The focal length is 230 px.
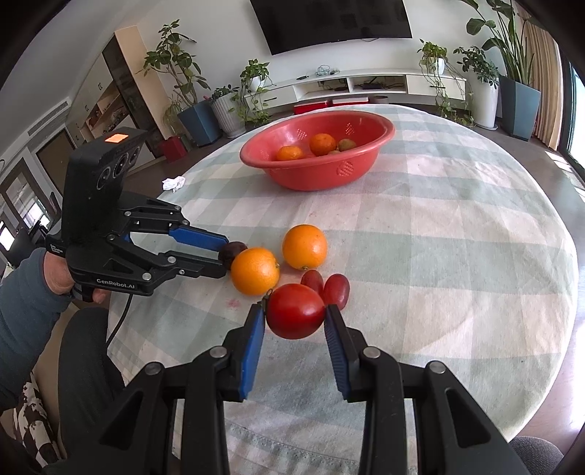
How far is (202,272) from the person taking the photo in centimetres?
18.3

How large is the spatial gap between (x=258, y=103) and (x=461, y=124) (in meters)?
1.799

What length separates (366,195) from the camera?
0.742ft

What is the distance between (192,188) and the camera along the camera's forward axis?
368mm

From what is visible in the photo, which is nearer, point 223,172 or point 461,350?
point 461,350

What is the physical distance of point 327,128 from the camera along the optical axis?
1.027 feet

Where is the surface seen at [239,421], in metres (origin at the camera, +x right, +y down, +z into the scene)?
(-0.036, 0.110, 0.114)

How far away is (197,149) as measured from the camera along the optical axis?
2376 mm

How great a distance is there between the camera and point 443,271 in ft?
0.488

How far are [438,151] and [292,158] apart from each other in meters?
0.219

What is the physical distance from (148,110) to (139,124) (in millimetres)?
421

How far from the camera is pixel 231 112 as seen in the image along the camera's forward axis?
1.916m

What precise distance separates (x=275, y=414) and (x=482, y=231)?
0.230 metres

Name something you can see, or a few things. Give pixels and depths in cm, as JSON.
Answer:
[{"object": "red tomato", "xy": [295, 311], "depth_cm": 11.0}, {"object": "crumpled white tissue", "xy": [174, 183], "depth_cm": 38.2}]

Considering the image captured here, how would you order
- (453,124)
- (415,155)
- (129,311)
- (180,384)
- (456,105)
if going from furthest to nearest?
(456,105) > (453,124) > (415,155) > (129,311) > (180,384)

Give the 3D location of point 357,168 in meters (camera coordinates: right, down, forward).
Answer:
(0.068, -0.091, 0.219)

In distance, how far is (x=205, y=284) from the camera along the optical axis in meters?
0.210

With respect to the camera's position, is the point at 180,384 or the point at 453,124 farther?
the point at 453,124
